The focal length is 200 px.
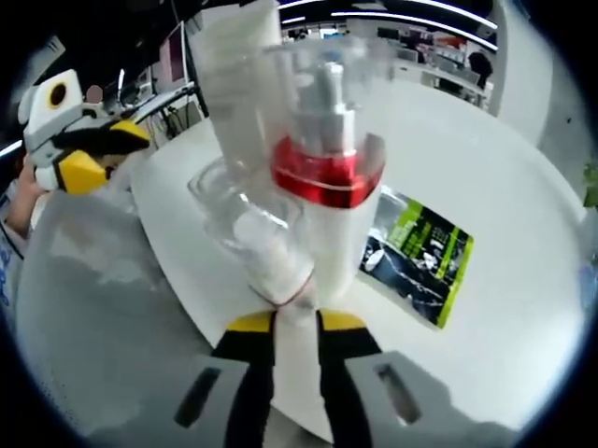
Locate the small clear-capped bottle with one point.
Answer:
[266,245]

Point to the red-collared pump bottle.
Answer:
(327, 173)

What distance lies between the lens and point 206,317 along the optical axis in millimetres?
152

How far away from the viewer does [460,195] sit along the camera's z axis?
198 millimetres

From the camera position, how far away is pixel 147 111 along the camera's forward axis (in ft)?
1.280

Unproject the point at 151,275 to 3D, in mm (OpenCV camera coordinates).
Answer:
(-181, 66, 189)

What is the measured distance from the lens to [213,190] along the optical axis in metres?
0.075

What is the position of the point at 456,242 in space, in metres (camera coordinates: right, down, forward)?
(0.172, 0.021, 0.159)

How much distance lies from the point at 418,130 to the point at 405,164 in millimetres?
152

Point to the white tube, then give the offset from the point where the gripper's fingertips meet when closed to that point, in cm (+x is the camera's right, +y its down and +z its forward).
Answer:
(234, 79), offset (-3.6, -11.2, -6.8)

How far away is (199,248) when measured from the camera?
0.663 feet

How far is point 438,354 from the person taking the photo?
0.102m

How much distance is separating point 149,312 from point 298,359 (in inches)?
6.70

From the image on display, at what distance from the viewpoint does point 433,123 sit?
1.102 feet

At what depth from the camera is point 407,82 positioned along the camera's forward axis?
0.638m

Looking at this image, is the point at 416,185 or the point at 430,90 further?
the point at 430,90

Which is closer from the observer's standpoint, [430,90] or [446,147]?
[446,147]

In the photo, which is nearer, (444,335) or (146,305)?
(444,335)

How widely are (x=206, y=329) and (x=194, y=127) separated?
56.2 cm

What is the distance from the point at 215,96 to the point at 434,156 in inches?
12.87
